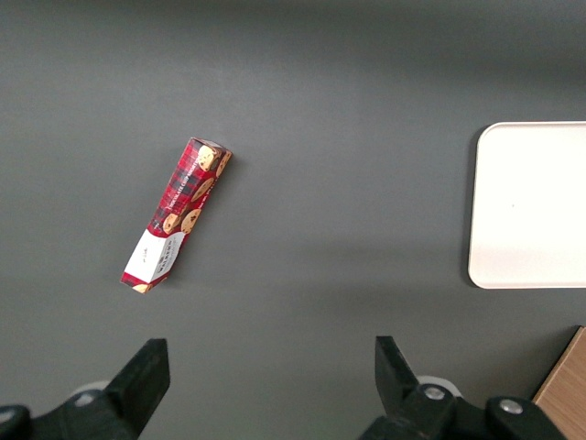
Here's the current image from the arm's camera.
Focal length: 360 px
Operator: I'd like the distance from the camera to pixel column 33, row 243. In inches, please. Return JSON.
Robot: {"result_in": 21.1}
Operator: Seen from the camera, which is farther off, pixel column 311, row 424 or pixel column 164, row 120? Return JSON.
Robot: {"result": "pixel column 311, row 424"}
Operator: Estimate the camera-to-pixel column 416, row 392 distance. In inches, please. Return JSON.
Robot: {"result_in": 3.9}
